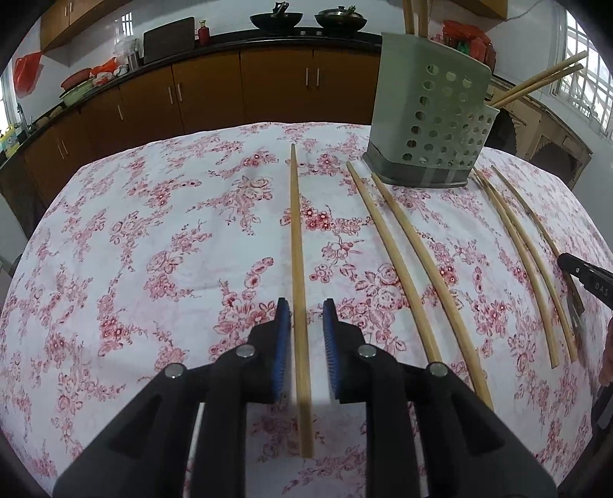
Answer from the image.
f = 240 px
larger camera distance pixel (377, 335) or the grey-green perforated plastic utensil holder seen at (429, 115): the grey-green perforated plastic utensil holder seen at (429, 115)
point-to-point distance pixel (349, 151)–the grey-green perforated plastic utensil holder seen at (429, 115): 0.11 m
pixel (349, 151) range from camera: 0.25 m
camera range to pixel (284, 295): 0.14 m
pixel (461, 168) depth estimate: 0.20 m
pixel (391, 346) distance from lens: 0.12 m
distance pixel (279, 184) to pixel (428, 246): 0.14 m
